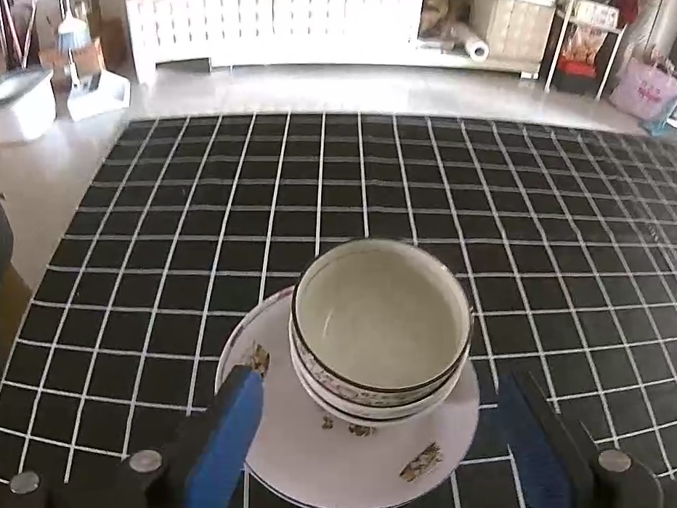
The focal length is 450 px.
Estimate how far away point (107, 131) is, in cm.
131.4
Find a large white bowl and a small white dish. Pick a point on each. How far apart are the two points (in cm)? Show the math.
Large white bowl: at (380, 319), depth ≈ 26.5 cm
Small white dish: at (319, 466), depth ≈ 27.4 cm
Difference across the image ≈ 11.2 cm
Depth difference = 27.4 - 26.5 = 0.9 cm
Total distance = √(difference across the image² + depth difference²) = √(11.2² + 0.9²) = 11.2 cm
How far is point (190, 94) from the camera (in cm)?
151.4
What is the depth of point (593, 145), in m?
0.655
